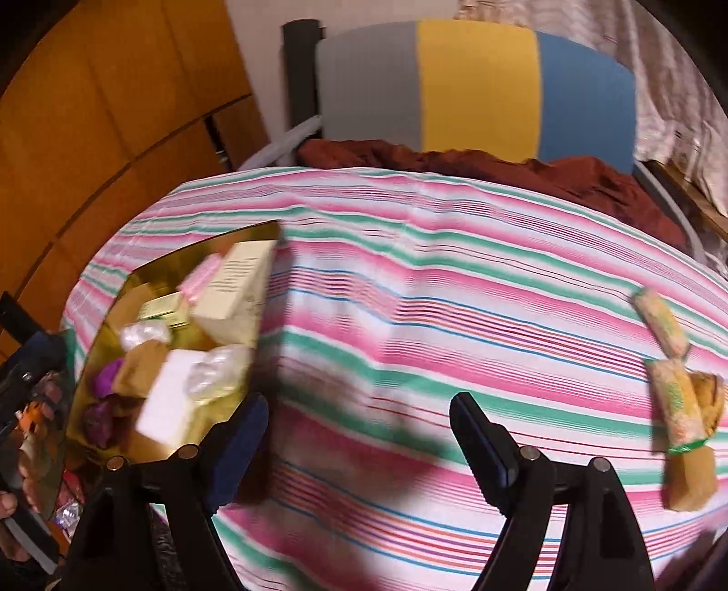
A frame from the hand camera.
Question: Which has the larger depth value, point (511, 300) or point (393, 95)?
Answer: Point (393, 95).

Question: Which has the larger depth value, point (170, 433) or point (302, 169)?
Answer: Point (302, 169).

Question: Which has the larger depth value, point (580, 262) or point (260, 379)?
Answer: Point (580, 262).

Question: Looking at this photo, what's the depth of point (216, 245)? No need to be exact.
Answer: 31 centimeters.

